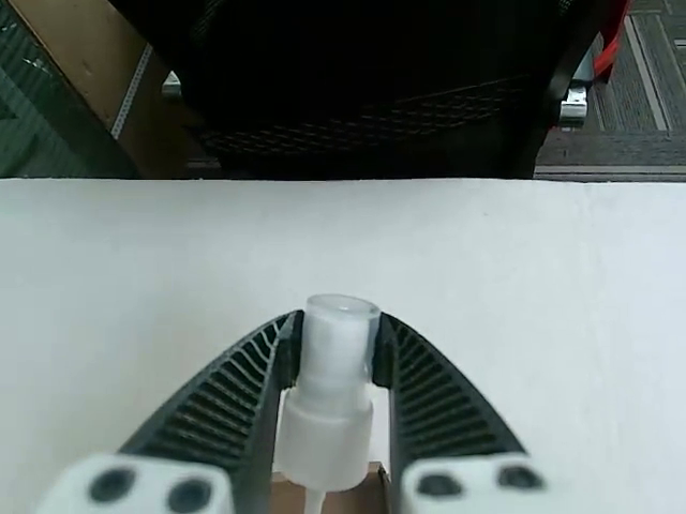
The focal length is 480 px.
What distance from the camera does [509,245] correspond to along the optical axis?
33.9cm

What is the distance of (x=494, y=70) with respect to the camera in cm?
46.2

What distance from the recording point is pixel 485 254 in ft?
1.107

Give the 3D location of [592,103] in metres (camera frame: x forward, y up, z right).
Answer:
(1.296, 0.412, 0.638)

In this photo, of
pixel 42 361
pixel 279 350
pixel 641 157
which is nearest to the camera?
pixel 279 350

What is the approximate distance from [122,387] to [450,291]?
0.224 meters

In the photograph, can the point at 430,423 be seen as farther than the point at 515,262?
No

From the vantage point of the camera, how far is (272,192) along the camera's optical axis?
1.237ft

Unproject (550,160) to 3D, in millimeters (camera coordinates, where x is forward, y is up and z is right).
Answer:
(1218, 245, 495)

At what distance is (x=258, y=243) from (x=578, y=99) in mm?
394

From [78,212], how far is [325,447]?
0.339 meters

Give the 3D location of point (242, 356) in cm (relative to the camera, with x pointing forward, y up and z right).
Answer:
(11.7, -2.4, -2.7)

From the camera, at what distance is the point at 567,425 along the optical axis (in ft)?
0.923

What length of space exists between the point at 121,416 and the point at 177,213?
5.95 inches

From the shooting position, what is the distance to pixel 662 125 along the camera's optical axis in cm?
123.8

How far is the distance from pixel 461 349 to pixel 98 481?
0.848ft

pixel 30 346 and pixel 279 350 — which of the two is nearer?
pixel 279 350

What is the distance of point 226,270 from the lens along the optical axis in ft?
1.142

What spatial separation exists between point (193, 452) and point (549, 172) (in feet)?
4.103

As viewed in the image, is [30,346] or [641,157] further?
[641,157]

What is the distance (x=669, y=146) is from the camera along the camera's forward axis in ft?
3.955

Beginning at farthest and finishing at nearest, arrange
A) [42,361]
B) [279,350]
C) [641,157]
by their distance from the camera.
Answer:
1. [641,157]
2. [42,361]
3. [279,350]

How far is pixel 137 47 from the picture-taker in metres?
1.222
